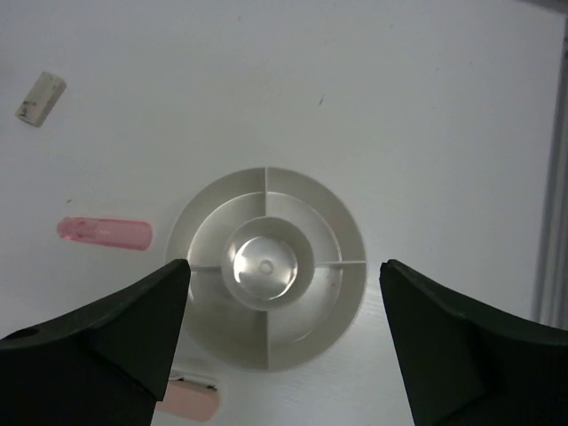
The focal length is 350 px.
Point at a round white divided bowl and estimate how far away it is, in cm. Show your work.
Location: (271, 244)
Opposite edges: (244, 170), (293, 366)
Span in the image = √((293 - 244)² + (366 - 170)²) = 202 px
True span ≈ 14.5 cm
Depth = focal length · true span / span in the image = 350 · 14.5 / 202 = 25.1 cm
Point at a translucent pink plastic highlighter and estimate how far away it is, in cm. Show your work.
Location: (115, 232)
Opposite edges: (57, 228), (152, 236)
Span in the image = √((152 - 57)² + (236 - 228)²) = 95 px
True span ≈ 9.0 cm
Depth = focal length · true span / span in the image = 350 · 9.0 / 95 = 33.2 cm
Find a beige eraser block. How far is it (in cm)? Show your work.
Location: (50, 86)
Opposite edges: (26, 122), (56, 76)
Span in the image = √((56 - 26)² + (122 - 76)²) = 55 px
True span ≈ 5.4 cm
Depth = focal length · true span / span in the image = 350 · 5.4 / 55 = 34.4 cm
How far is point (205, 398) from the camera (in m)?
0.283
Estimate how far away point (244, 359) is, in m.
0.240
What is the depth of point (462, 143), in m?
0.389
